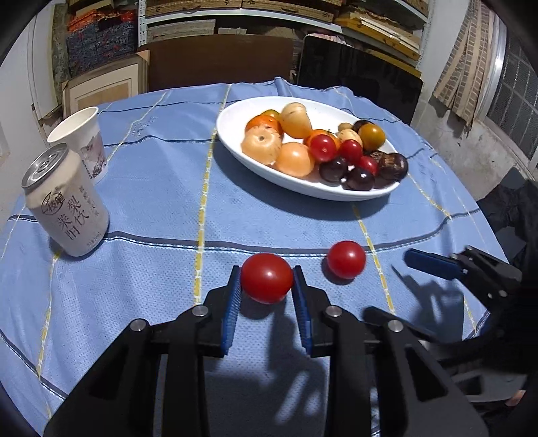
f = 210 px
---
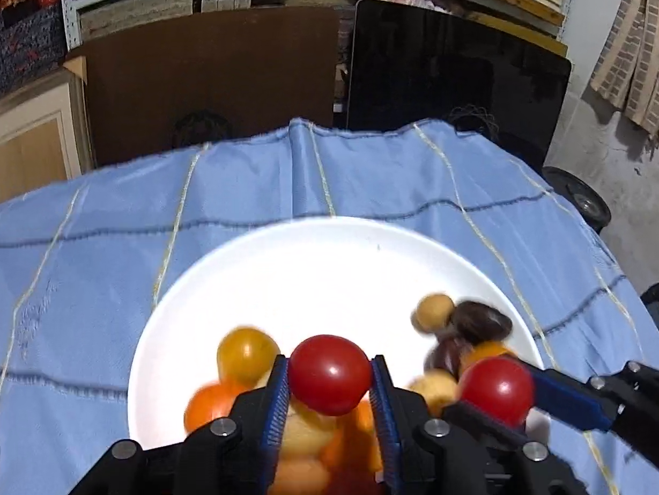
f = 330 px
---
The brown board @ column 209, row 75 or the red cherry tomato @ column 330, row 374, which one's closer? the red cherry tomato
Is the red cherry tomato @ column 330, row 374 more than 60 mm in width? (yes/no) no
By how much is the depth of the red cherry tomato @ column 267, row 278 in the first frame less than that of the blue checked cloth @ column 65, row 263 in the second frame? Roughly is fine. 144 mm
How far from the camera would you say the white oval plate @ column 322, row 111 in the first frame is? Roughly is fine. 330 mm
